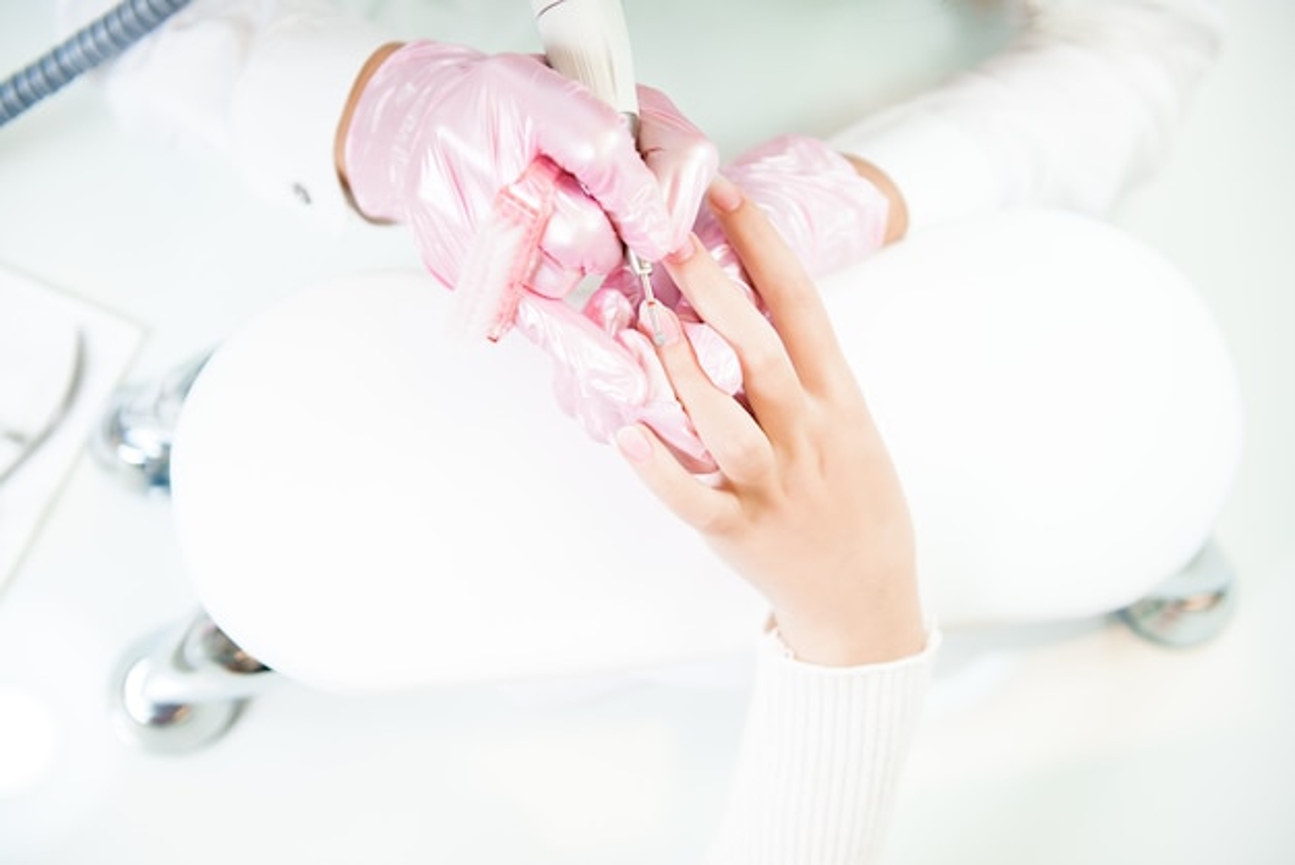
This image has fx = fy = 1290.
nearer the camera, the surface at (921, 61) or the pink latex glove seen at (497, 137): The pink latex glove seen at (497, 137)
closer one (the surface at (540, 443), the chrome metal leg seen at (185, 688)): The surface at (540, 443)
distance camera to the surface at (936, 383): 0.51 metres
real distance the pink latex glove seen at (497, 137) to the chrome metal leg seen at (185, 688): 0.31 metres
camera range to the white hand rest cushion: 0.48 metres
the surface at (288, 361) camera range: 0.49 metres
